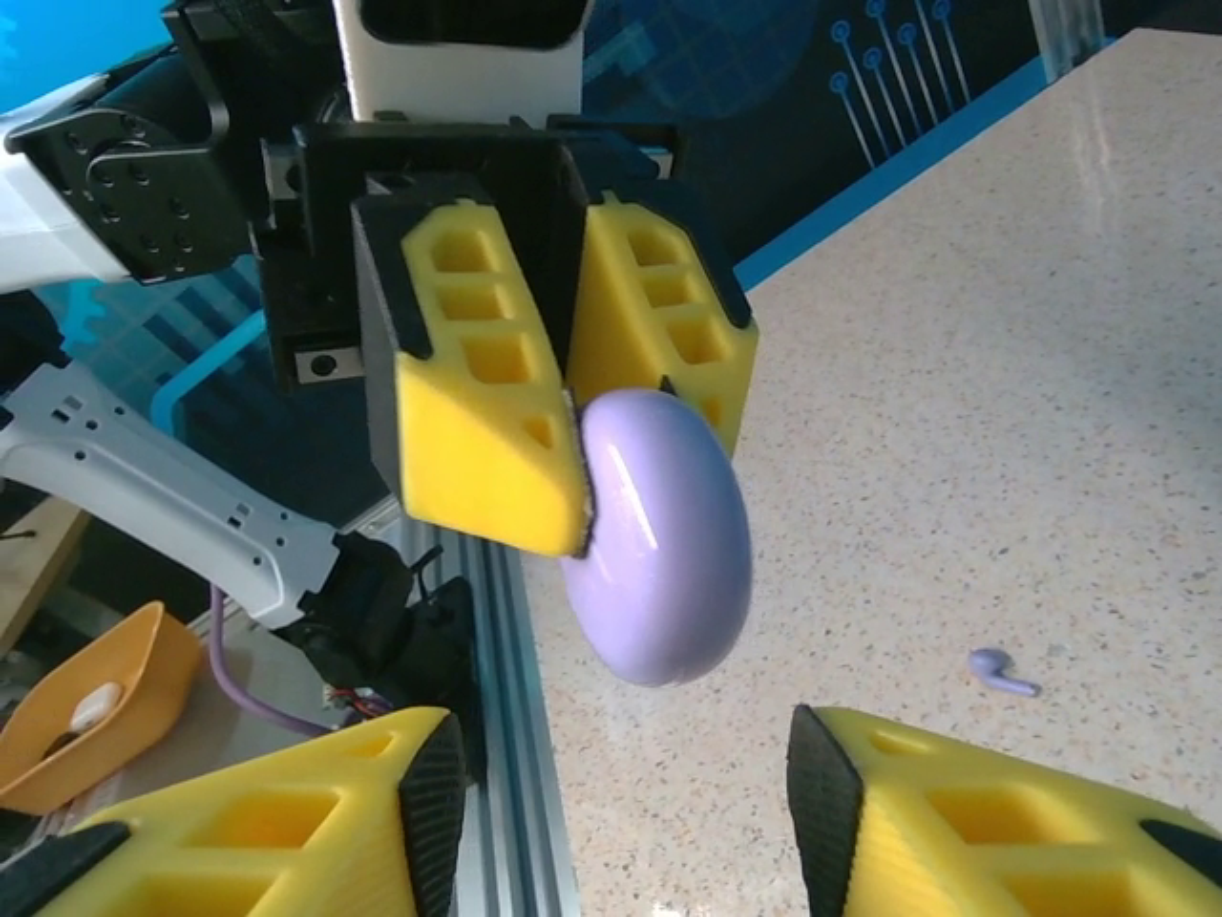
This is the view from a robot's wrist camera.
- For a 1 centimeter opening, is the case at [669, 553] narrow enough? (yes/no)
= no
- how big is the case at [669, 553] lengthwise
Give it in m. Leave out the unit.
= 0.045
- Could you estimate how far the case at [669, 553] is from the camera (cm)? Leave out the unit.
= 10.4
